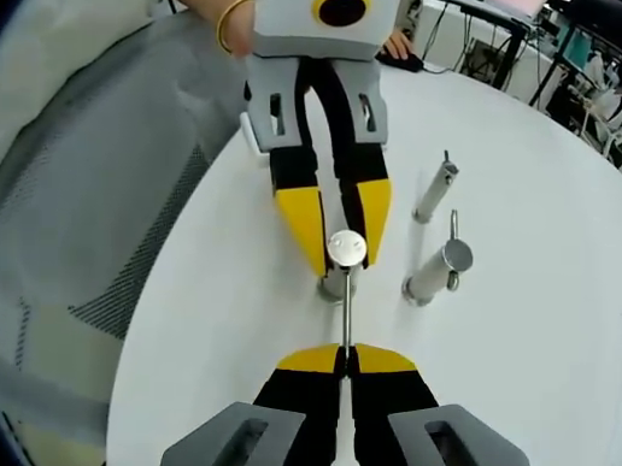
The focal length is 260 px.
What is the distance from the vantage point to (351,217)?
0.141 m

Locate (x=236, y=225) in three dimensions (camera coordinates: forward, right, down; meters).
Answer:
(0.203, -0.061, -0.006)

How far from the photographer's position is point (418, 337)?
0.157 metres

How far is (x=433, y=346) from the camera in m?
0.153

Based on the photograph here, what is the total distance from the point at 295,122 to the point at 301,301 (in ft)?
0.380

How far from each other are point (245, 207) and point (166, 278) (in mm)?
90

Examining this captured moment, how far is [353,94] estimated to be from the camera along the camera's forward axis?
130 mm

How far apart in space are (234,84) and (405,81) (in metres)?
0.262

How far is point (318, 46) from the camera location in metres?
0.109

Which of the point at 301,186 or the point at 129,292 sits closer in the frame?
the point at 301,186

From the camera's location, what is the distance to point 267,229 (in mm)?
202

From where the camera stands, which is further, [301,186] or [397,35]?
[397,35]

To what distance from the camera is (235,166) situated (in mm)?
236

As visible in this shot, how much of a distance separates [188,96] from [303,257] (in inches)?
8.32

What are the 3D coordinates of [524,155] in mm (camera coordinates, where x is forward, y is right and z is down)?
(260, 305, -114)

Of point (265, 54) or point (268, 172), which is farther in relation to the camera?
point (268, 172)

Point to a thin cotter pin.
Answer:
(348, 306)

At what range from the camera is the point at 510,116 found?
0.313 meters
